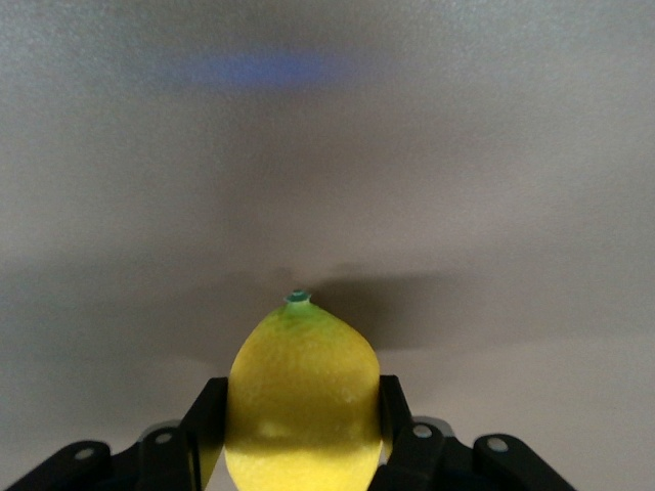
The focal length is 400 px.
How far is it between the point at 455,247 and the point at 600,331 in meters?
0.081

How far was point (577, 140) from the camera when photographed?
0.129 metres

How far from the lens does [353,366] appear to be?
0.140 m

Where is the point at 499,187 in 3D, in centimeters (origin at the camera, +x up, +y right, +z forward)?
(2.1, 6.0, 13.9)

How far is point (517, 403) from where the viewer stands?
0.198 metres

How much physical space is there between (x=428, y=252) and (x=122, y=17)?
0.128 meters

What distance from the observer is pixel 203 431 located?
0.401 feet

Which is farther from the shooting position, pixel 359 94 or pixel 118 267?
pixel 118 267

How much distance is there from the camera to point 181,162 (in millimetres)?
140

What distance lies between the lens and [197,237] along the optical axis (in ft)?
0.512

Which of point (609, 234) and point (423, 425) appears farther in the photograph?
point (609, 234)

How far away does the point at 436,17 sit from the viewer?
0.370ft

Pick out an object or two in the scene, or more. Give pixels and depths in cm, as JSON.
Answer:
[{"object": "small oval bright yellow lemon", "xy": [301, 405], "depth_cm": 13.0}]

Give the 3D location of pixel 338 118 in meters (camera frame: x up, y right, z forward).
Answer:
(0.042, 0.003, 0.129)

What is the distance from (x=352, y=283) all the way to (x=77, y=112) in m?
0.117

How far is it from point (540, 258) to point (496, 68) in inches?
2.94

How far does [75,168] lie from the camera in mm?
143
